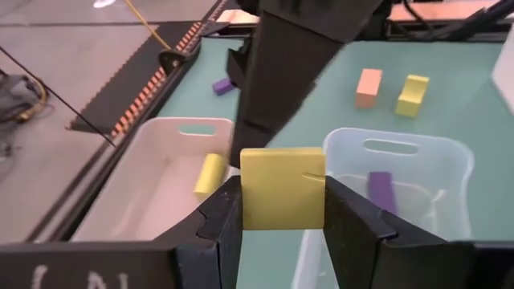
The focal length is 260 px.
The yellow block at (283, 187) is approximately 1 in in width.
By my estimate, the yellow block at (283, 187) is 4 in from the camera.
